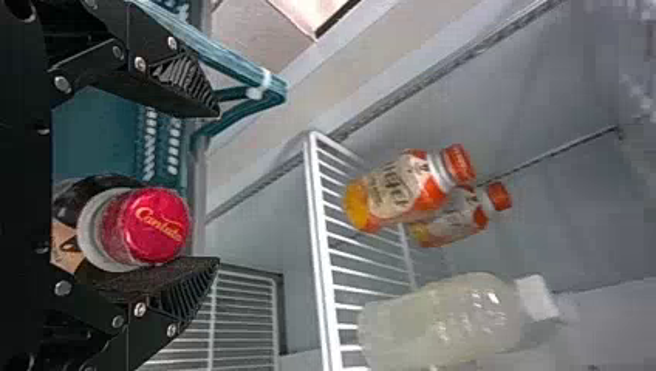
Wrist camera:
<question>Does the spot at (138, 334) appear deeper in the image than the spot at (259, 122)? Answer yes or no.</question>
<answer>no</answer>
<question>Between the spot at (604, 237) and the spot at (300, 326), which is at greater depth? Reply in plain English.</question>
<answer>The more distant is the spot at (300, 326).</answer>
<question>the depth at the spot at (605, 153)? Reply in plain English.</question>
<answer>47.4 centimeters.</answer>
<question>What's the distance from my viewpoint to the spot at (525, 241)? Reply in plain English.</question>
<answer>I'd estimate 51.5 centimeters.</answer>
<question>Say the depth of the spot at (367, 116). Reply in plain English.</question>
<answer>The camera is 39.4 centimeters from the spot at (367, 116).</answer>
<question>how far away is the spot at (138, 334) from the spot at (605, 153)
Reply in plain English.</question>
<answer>My estimate is 58.8 centimeters.</answer>
